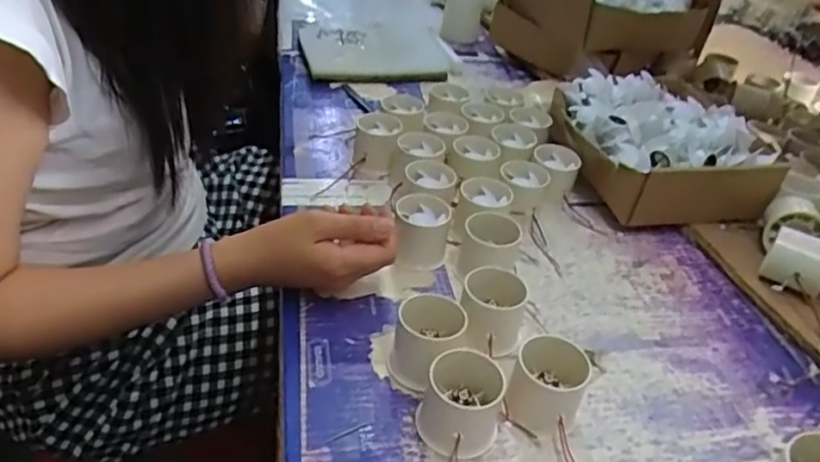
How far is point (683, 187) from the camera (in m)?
0.674
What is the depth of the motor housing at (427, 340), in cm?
46.4
